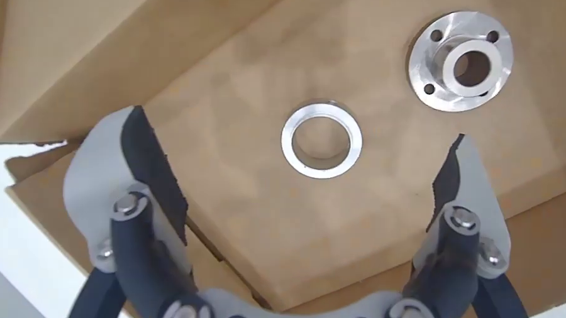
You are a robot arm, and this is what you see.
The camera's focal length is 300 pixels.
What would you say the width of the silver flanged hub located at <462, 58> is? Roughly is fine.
about 0.06 m

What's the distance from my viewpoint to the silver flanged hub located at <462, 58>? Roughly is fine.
about 0.16 m

